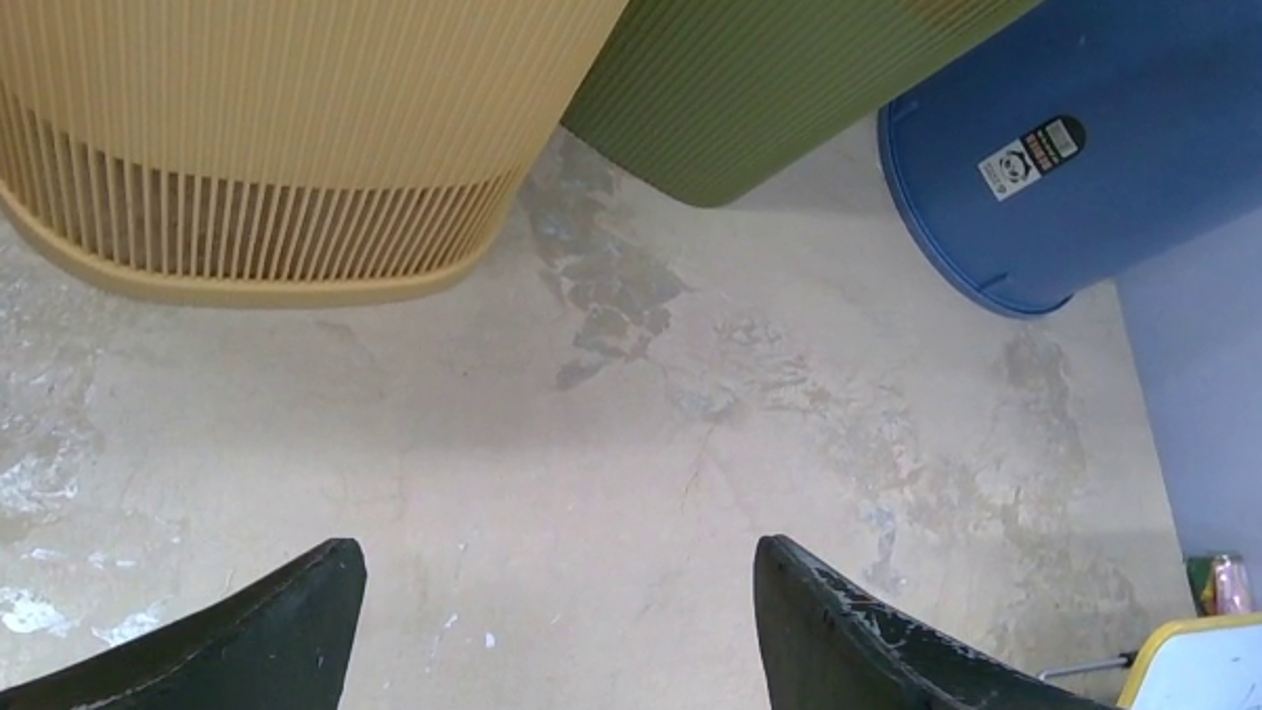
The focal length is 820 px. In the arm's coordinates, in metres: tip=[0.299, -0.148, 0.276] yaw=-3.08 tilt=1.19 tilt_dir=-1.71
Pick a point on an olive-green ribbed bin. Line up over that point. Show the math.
Olive-green ribbed bin: at (774, 24)
Going straight down, the gripper lands at: (325, 631)
Gap right in the picture: about 0.148 m
Gap up in the picture: about 0.267 m
Picture right, in the arm's axes = (cos(yaw), sin(yaw)) = (cos(-3.08), sin(-3.08)) = (-0.998, -0.062)
Picture up, in the arm's axes = (-sin(yaw), cos(yaw)) = (0.062, -0.998)
Move = gap right * picture right + gap up * picture up = 0.148 * (-0.998, -0.062) + 0.267 * (0.062, -0.998) = (-0.131, -0.276) m
Target = tip + move = (0.299, -0.148) + (-0.131, -0.276) = (0.168, -0.424) m
Length of the move = sqrt((-0.131)^2 + (-0.276)^2) = 0.306 m
Lined up to begin with (within 0.02 m)? 0.306 >= 0.02, so no
